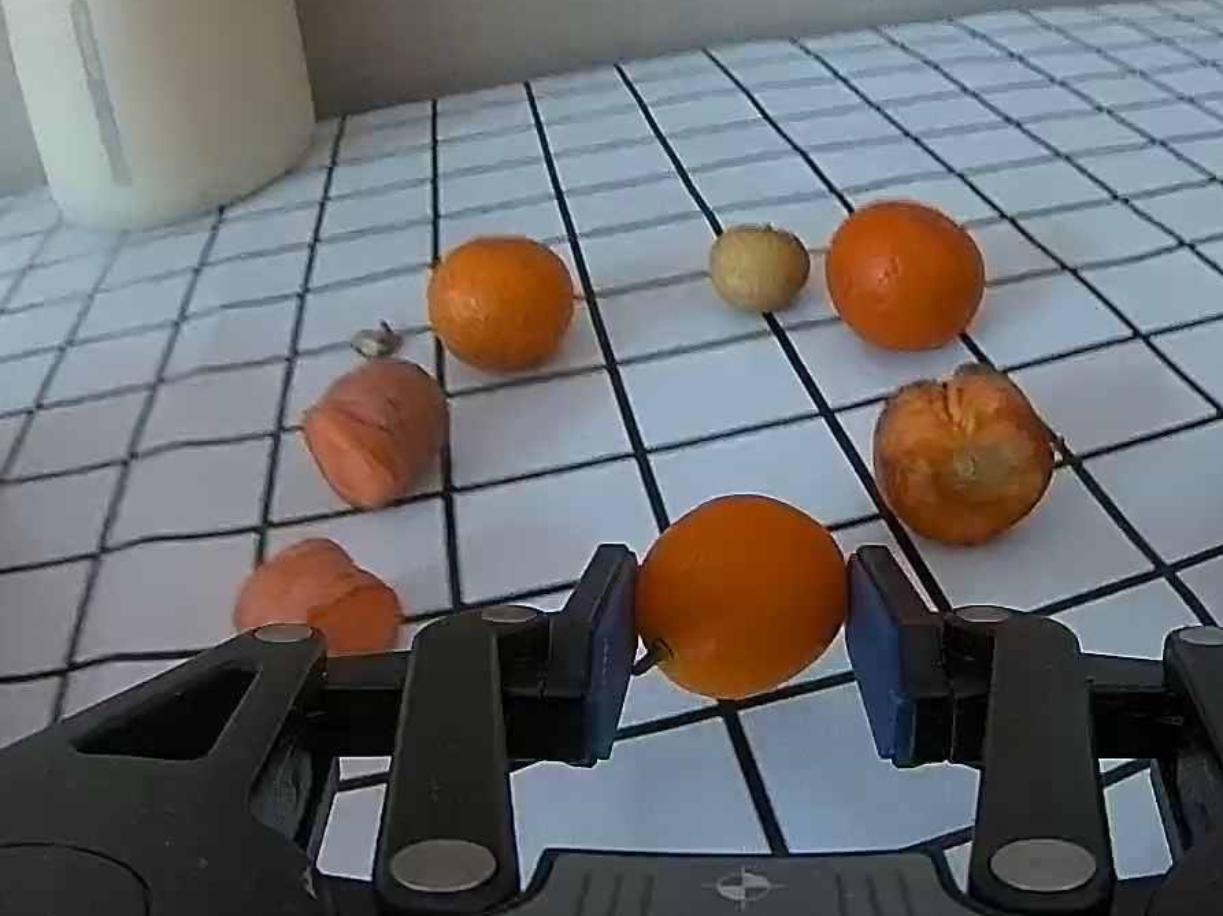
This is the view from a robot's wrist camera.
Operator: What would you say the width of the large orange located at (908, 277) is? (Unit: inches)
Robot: 1.6 inches
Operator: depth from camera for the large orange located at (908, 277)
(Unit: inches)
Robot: 10.1 inches
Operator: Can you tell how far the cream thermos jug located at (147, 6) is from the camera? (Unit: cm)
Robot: 34.0 centimeters
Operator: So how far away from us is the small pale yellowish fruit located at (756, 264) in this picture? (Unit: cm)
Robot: 28.6 centimeters
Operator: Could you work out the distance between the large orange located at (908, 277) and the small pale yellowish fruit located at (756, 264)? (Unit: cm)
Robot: 4.8 centimeters
